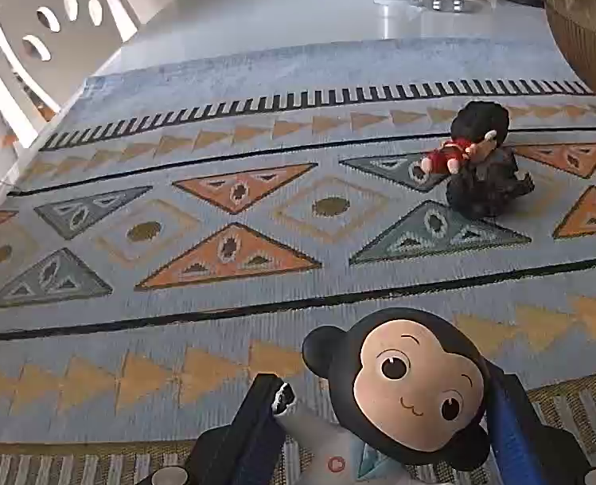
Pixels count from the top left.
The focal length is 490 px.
The camera sees the point at (483,403) at a depth of 10.2 cm.
Of the point at (119,362) and the point at (399,12), the one nearer the lens is the point at (119,362).
Subtracting the depth of the point at (318,263) from that of the point at (332,111) gives 11.5 cm.
Comparing the point at (528,198) with the point at (310,470), the object at greater depth is the point at (528,198).
